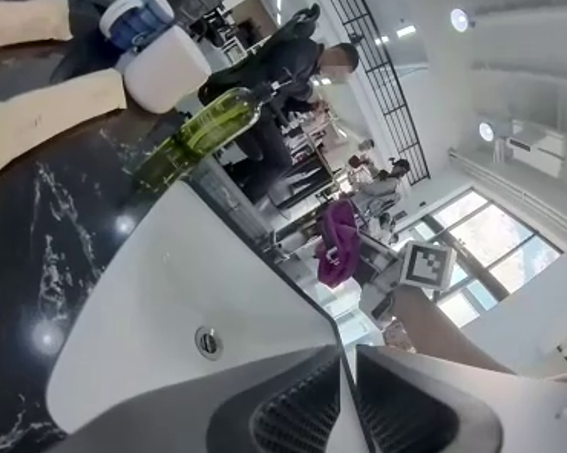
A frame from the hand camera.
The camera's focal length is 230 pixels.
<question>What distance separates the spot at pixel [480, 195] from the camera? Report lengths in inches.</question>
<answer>173 in.</answer>
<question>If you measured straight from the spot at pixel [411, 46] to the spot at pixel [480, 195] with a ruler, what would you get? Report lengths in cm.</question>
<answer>401 cm.</answer>
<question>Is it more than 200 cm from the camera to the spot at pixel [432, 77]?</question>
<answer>Yes.</answer>
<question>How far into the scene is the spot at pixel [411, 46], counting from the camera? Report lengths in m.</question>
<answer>3.87 m.</answer>
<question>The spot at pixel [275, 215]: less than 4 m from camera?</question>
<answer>Yes.</answer>
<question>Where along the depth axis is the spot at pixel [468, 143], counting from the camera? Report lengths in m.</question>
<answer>4.83 m.</answer>
